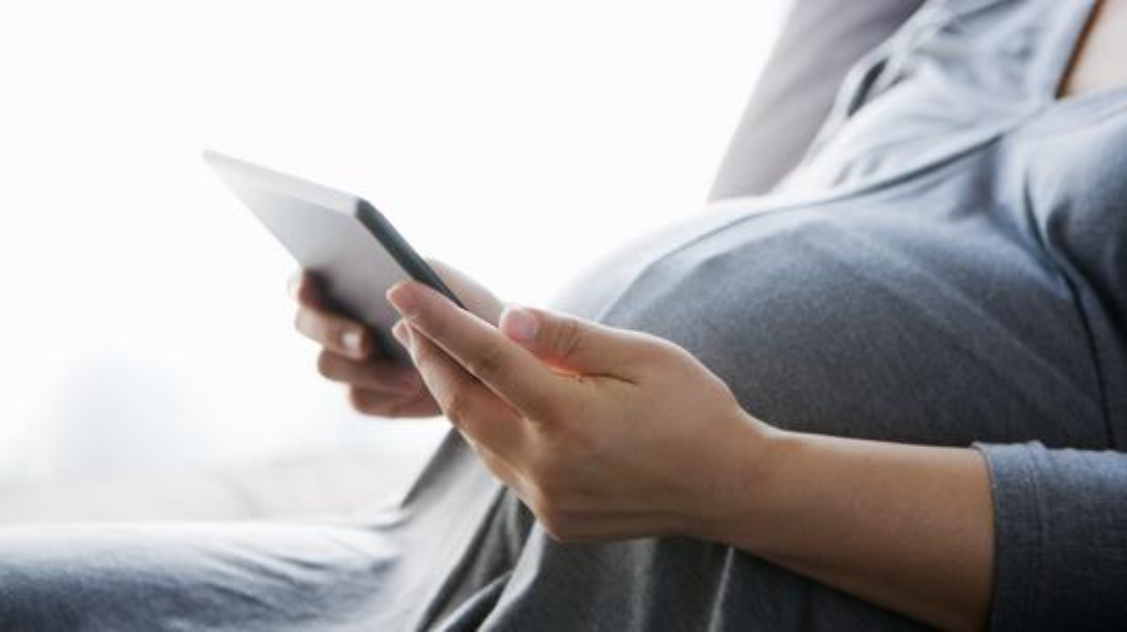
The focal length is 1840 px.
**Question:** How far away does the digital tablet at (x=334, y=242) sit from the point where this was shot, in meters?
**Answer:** 0.837m

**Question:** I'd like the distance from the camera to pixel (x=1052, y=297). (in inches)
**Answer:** 34.6in

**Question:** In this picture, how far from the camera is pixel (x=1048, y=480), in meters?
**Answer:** 0.766m

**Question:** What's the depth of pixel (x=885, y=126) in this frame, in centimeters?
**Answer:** 108.5cm

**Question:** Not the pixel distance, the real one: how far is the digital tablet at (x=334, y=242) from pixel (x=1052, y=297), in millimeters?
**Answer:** 341mm

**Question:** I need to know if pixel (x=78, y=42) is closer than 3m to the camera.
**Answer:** yes

